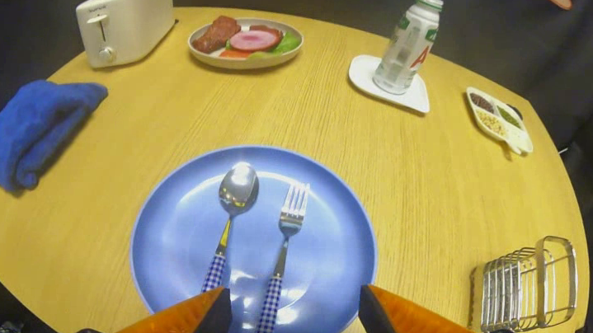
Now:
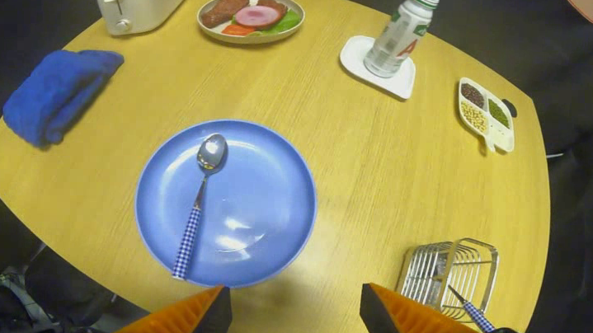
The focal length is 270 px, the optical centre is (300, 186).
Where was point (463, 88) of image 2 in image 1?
[471, 97]
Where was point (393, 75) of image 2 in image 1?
[406, 91]
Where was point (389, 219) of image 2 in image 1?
[447, 242]
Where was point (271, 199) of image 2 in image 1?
[317, 237]
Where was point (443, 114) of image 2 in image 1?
[463, 124]
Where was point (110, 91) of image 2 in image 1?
[93, 126]
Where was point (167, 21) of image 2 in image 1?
[154, 52]
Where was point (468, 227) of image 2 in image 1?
[519, 235]
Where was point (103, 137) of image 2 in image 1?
[89, 176]
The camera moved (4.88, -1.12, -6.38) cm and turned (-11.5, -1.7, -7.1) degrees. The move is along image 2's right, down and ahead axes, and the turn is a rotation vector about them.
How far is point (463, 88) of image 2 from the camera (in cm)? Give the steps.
In image 1: (471, 97)
Lens distortion: too large to triangulate
Estimated depth ≈ 43.3 cm
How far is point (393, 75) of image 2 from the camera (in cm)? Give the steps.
In image 1: (406, 91)
Lens distortion: too large to triangulate
Estimated depth ≈ 40.9 cm
